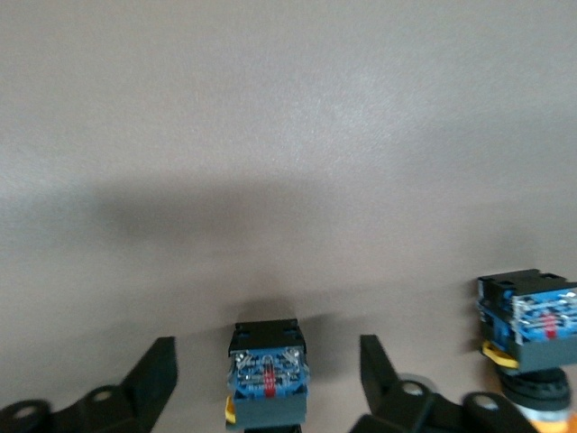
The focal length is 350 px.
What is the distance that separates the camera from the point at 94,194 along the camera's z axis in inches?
6.34

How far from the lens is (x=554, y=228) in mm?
180

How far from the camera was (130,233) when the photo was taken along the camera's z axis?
0.17 metres

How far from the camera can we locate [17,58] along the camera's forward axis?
0.493 ft

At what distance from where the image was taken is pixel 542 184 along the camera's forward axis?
17.6 centimetres

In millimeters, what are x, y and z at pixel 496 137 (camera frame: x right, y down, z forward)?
(101, -40, 171)

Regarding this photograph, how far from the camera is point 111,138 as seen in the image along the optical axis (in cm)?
15.8

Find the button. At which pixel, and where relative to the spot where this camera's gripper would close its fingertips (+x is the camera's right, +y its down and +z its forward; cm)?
[268,379], offset (0.1, 1.0, -1.4)

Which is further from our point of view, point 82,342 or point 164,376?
point 82,342

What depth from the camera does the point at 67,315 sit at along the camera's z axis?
16.9cm

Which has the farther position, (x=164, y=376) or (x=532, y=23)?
(x=532, y=23)

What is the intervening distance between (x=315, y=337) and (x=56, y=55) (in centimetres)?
17.8

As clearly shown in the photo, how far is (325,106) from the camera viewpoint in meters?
0.16

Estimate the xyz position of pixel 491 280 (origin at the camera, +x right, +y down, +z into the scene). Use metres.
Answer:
(0.103, 0.032, 0.177)

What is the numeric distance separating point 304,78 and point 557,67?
0.12 m

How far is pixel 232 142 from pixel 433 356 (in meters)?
0.15

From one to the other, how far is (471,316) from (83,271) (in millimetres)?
198
